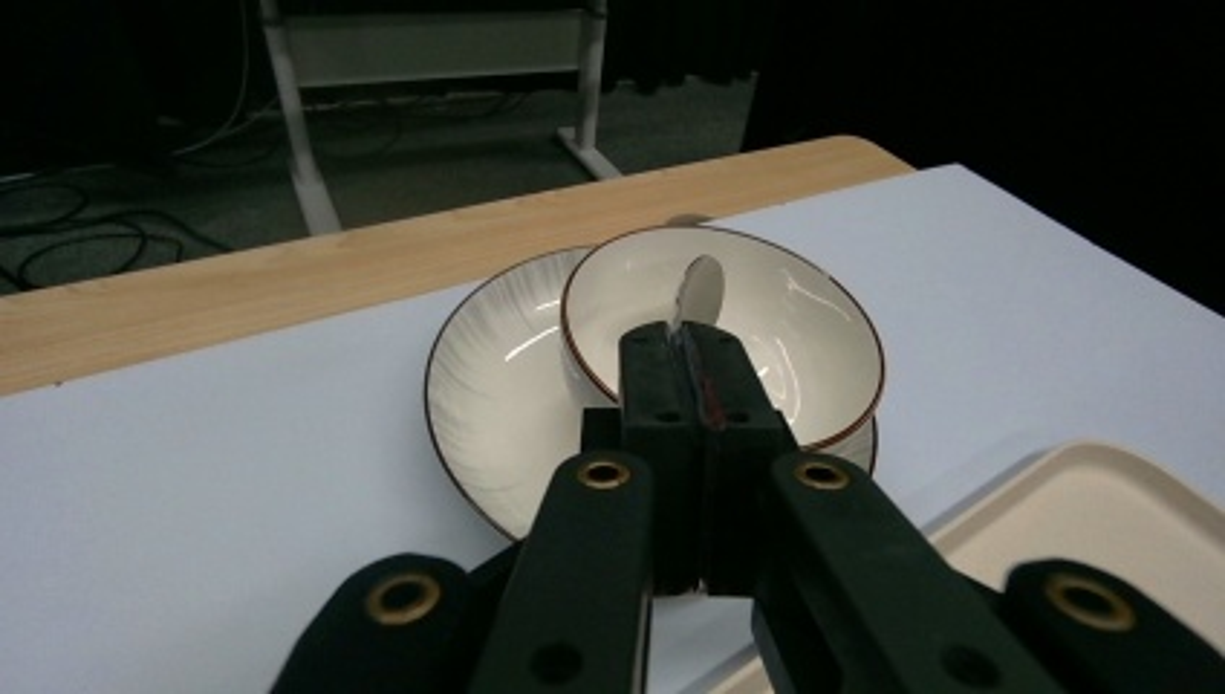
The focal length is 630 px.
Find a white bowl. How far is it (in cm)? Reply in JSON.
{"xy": [793, 313], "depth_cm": 25.2}
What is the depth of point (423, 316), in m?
0.310
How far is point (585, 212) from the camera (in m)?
0.431
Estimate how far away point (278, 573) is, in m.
0.212
